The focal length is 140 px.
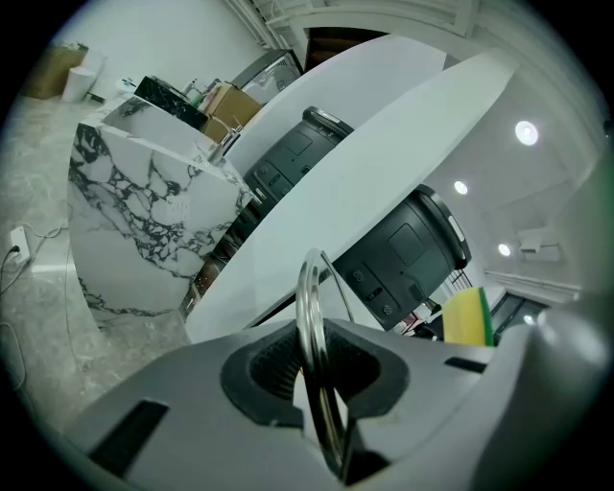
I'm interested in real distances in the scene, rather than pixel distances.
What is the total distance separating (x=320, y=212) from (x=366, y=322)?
0.413 meters

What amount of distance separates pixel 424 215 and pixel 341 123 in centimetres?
67.2

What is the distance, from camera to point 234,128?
39.3cm

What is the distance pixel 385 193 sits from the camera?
0.987ft

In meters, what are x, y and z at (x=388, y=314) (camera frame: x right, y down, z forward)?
(0.378, 0.330, 0.595)

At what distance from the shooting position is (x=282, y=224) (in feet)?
1.274

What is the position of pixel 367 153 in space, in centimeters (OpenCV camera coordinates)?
(15.1, -23.1, 31.6)

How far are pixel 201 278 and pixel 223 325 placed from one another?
0.265 metres

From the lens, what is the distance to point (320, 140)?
27.78 inches

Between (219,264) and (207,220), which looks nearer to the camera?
(207,220)

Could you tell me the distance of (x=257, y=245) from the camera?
0.414m

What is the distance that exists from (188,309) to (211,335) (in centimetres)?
19.5

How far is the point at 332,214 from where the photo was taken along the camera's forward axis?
0.343 metres

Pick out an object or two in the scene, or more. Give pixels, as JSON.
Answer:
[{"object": "sponge", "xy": [467, 316]}]

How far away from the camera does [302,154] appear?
2.393 ft

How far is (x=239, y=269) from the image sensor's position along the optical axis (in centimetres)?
43.4

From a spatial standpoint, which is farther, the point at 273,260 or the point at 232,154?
the point at 232,154

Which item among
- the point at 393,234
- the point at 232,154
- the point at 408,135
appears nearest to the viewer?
the point at 408,135
